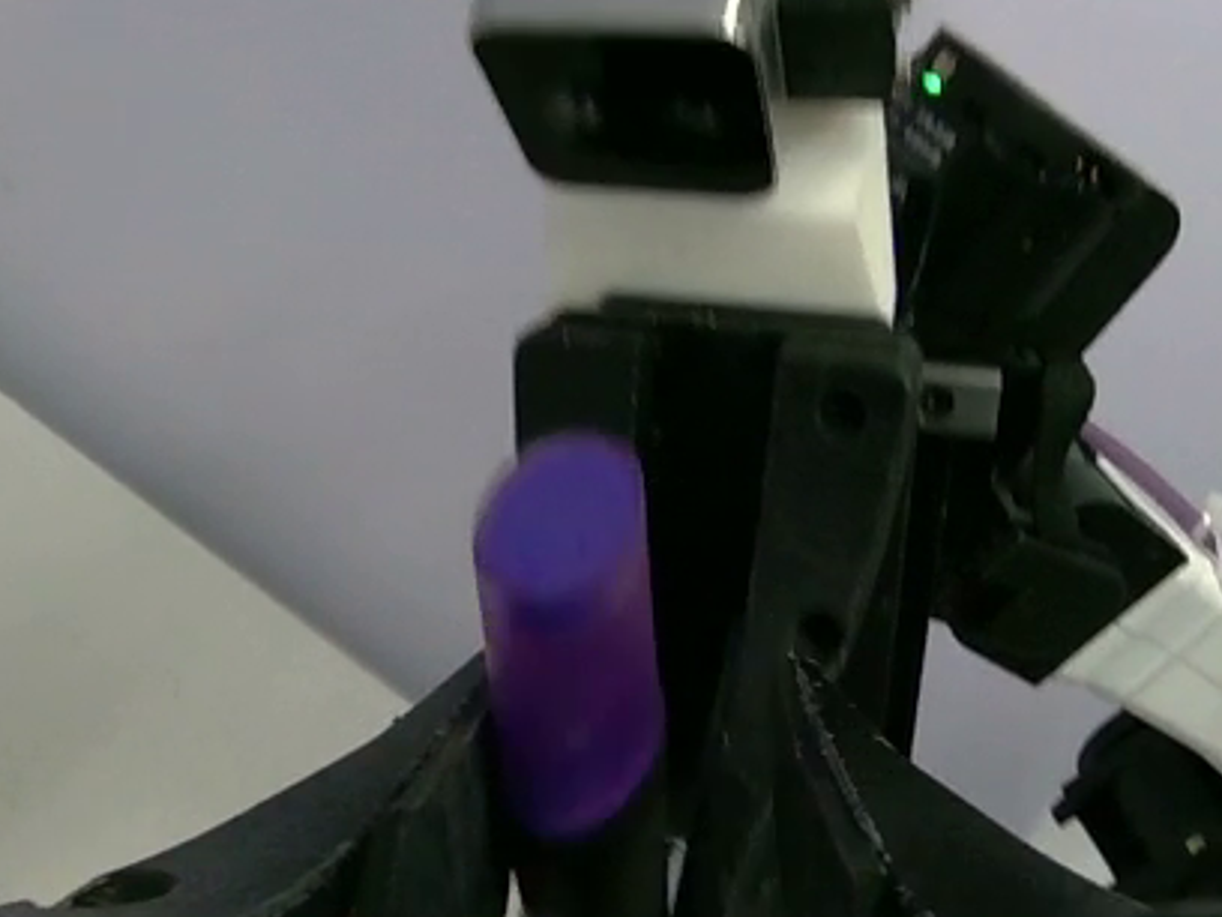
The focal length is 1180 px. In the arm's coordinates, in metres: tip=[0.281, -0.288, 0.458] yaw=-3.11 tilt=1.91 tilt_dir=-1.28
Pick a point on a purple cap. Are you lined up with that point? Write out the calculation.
Purple cap: at (564, 588)
Going straight down, the gripper lands: below the image
Error right in the image ≈ -0.024 m
Error up in the image ≈ -0.037 m (measured parallel to the ground, though from here the point appears above the landing spot)
Image right, in the arm's axes = (cos(yaw), sin(yaw)) = (cos(-3.11), sin(-3.11)) = (-1.000, -0.032)
Image up, in the arm's axes = (-sin(yaw), cos(yaw)) = (0.032, -1.000)
Move = error right × image right + error up × image up = -0.024 × (-1.000, -0.032) + (-0.037) × (0.032, -1.000) = (0.023, 0.038) m
Goal = tip + move = (0.281, -0.288) + (0.023, 0.038) = (0.304, -0.250) m
Distance to move = √(0.023² + 0.038²) = 0.044 m
Lined up (within 0.02 m)? 0.044 ≥ 0.02, so no
